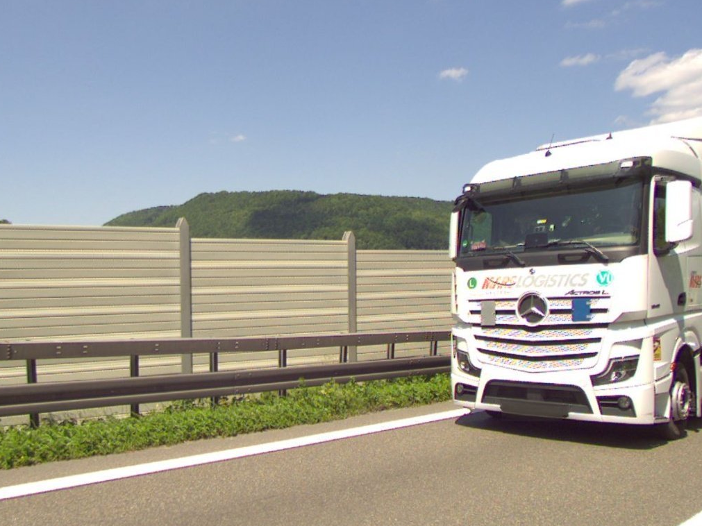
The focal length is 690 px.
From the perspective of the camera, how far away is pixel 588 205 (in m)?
10.8

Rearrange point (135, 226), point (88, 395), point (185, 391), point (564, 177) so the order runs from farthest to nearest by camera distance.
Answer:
1. point (135, 226)
2. point (564, 177)
3. point (185, 391)
4. point (88, 395)

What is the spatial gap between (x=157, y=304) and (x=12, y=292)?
2721 mm

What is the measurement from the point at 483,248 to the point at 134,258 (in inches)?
254

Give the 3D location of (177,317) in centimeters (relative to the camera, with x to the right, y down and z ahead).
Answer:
(-336, 101, 1302)

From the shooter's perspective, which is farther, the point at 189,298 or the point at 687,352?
the point at 189,298

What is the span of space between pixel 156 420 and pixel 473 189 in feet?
17.2

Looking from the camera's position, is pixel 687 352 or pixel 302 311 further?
pixel 302 311

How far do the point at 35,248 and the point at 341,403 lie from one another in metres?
6.01

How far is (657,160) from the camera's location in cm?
869

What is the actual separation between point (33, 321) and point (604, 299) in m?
8.90

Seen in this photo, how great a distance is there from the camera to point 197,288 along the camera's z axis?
13307mm

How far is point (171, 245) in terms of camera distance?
1298cm

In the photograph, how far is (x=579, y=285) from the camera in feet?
28.3

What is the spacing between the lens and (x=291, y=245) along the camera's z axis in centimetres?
1462

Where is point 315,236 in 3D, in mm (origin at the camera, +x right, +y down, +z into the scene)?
(-791, -547, 14926)

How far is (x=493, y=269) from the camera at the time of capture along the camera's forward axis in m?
9.36

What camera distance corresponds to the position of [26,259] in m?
11.3

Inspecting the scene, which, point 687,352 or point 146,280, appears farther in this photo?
point 146,280

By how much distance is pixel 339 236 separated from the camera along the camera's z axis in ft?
50.3

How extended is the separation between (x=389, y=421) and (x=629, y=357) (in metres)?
2.94

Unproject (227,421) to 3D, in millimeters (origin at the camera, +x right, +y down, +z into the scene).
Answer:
(-1491, 1848, 8156)

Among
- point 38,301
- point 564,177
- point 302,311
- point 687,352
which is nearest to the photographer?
point 564,177
